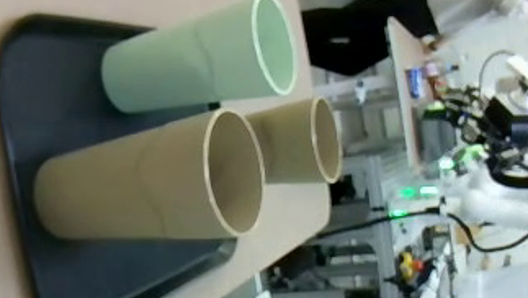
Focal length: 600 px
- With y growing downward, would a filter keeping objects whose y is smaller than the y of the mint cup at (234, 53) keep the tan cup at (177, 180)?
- No
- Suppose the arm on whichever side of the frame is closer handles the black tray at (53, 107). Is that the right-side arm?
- No
